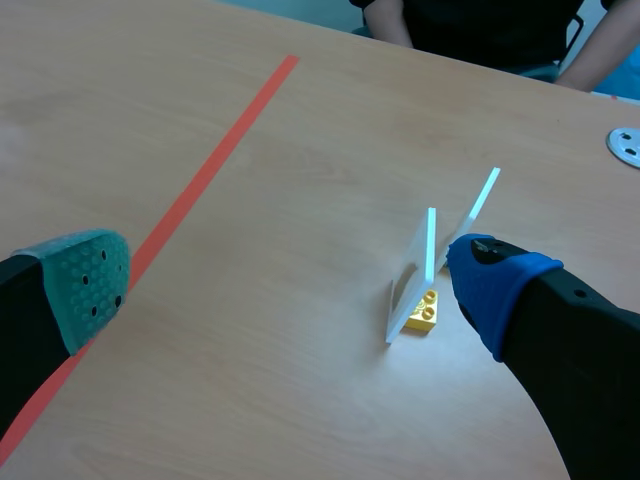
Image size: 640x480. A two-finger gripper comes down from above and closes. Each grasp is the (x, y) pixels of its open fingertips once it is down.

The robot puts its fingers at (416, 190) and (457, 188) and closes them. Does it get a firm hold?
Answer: No

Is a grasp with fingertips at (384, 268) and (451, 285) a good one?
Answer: Yes

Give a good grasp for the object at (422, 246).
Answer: [[399, 263], [437, 272]]

